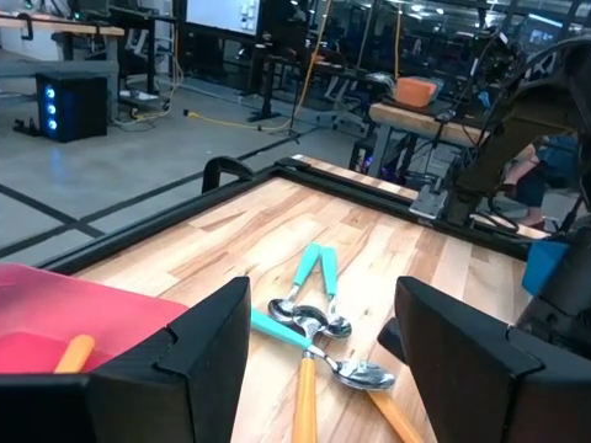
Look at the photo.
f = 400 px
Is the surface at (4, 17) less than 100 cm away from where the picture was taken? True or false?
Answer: false
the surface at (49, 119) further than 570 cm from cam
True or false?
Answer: false
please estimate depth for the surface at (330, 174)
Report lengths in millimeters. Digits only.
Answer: 883
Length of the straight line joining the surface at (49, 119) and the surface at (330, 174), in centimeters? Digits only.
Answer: 295.3
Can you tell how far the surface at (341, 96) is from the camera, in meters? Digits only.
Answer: 5.250
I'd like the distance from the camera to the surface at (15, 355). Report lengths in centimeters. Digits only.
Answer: 32.8
